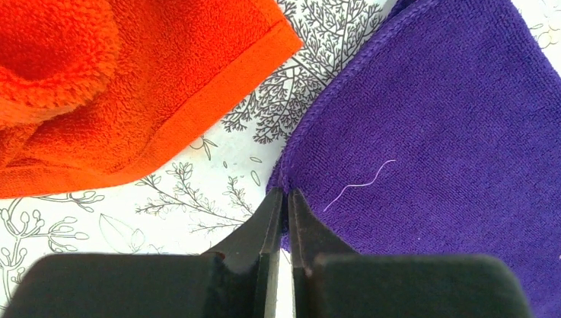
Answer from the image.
In this image, the depth of the spot at pixel (199, 217) is roughly 0.161 m.
The real-world distance between the spot at pixel (119, 126) and the spot at pixel (509, 207) is approximately 0.211 m.
Seen from the camera, the spot at pixel (245, 110) lies at a depth of 0.144 m.
Between the spot at pixel (7, 284) and the spot at pixel (509, 207), the one that lies farther from the camera is the spot at pixel (509, 207).
Comparing the spot at pixel (425, 8) and the spot at pixel (75, 91), the smaller distance from the camera belongs to the spot at pixel (75, 91).
Relative to the camera, the spot at pixel (119, 126) sits at a depth of 0.112 m.
The estimated distance from the spot at pixel (199, 217) to the spot at pixel (7, 284) is 0.094 m.
